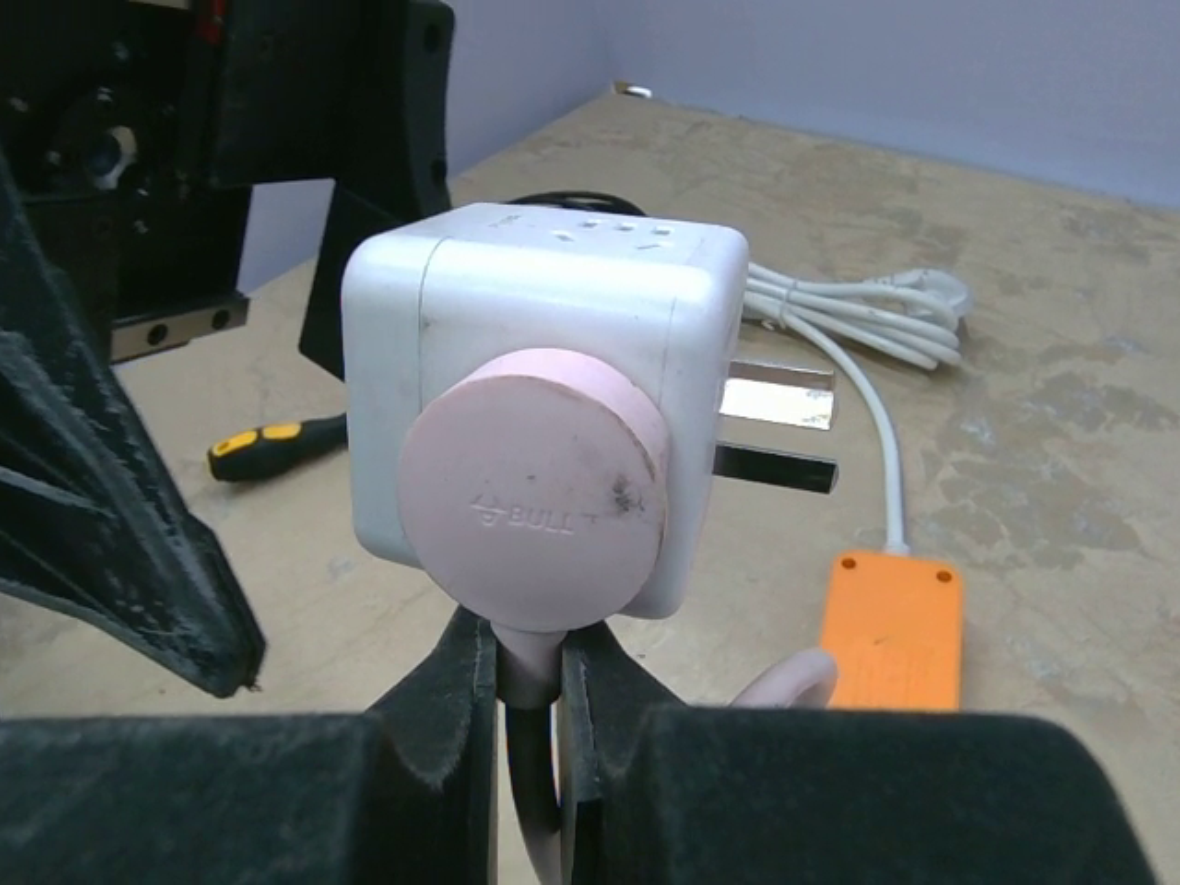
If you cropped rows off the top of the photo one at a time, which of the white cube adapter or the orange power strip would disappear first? the white cube adapter
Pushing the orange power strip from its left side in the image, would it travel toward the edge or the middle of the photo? the edge
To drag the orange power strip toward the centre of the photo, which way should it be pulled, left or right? left
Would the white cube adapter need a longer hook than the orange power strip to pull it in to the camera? no
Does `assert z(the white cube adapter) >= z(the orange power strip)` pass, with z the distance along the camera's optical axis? no
